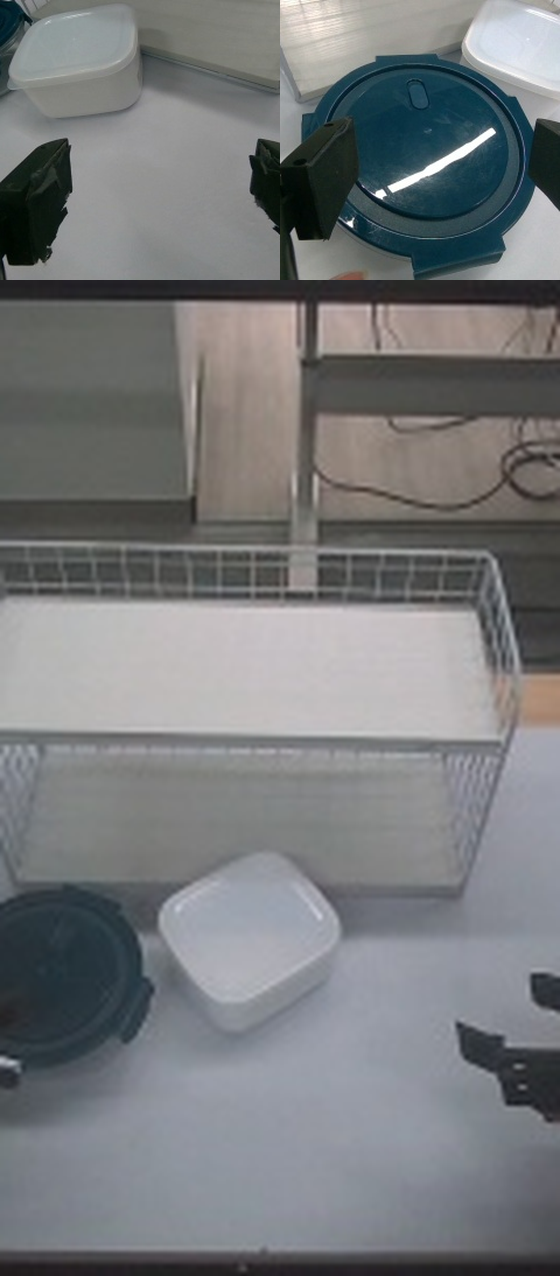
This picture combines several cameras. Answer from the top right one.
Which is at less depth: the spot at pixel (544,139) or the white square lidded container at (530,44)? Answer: The spot at pixel (544,139)
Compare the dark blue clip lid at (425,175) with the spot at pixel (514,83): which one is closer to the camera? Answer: The dark blue clip lid at (425,175)
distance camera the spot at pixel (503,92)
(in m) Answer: 0.193 metres
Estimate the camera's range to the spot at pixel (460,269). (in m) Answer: 0.135 metres
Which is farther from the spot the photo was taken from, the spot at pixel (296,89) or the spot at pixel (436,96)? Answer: The spot at pixel (296,89)
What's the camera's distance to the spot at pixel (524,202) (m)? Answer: 0.151 metres
